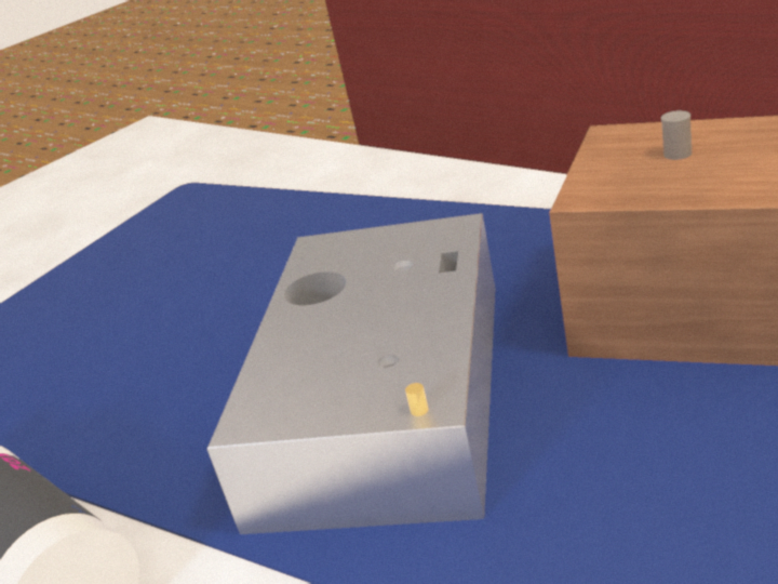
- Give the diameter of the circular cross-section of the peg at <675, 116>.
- 0.5 inches
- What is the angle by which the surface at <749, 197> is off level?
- 0°
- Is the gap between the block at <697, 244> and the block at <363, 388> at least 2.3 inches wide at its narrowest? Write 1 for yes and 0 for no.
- 0
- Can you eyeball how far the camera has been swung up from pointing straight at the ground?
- 61°
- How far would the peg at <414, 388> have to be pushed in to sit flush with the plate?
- 0.4 inches
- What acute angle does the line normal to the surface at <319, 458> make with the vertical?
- 90°
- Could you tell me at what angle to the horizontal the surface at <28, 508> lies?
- 12°
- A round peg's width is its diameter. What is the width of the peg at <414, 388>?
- 0.3 inches
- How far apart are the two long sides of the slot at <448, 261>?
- 0.3 inches
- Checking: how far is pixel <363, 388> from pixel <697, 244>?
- 5.9 inches
